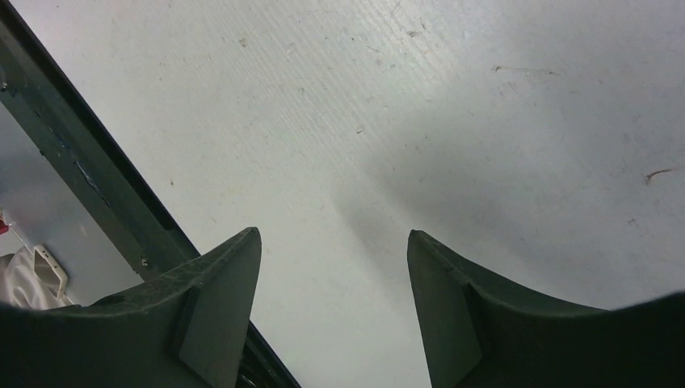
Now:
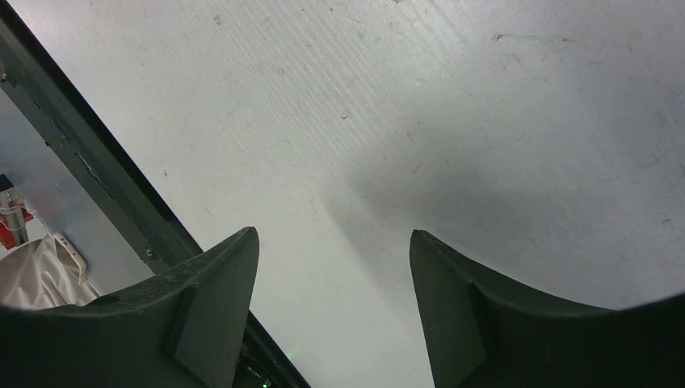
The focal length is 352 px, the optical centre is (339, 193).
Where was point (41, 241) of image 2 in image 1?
[14, 255]
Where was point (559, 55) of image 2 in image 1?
[546, 84]
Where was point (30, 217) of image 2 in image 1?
[6, 229]
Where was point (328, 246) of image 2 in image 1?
[334, 251]
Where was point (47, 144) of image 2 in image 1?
[41, 153]
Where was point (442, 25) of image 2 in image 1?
[450, 56]
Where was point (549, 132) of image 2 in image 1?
[538, 147]
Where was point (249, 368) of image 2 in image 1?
[243, 376]
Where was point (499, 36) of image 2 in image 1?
[497, 68]
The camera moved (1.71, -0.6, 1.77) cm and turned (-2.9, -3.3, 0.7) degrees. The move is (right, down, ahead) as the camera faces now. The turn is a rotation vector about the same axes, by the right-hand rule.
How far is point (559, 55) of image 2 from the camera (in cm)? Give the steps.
Same point in image 1: (546, 84)
Lens distortion: small
Corrected for the turn = (546, 84) rotated by (2.9, 3.3, -0.7) degrees = (577, 57)
Parallax in x = 577 - 559 = 18 px
Pixels from centre = 577 - 339 = 238 px
Depth = (focal length * move right - pixels from centre * move ahead) / parallax = (352 * 1.71 - 238 * 1.77) / 18 = (601.92 - 421.26) / 18 = 180.66 / 18 = 10.0 cm
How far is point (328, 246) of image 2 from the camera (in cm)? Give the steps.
Same point in image 1: (334, 251)
Lens distortion: small
Corrected for the turn = (334, 251) rotated by (2.9, 3.3, -0.7) degrees = (355, 233)
Parallax in x = 355 - 328 = 27 px
Pixels from centre = 355 - 339 = 16 px
Depth = (focal length * move right - pixels from centre * move ahead) / parallax = (352 * 1.71 - 16 * 1.77) / 27 = (601.92 - 28.32) / 27 = 573.6 / 27 = 21.2 cm
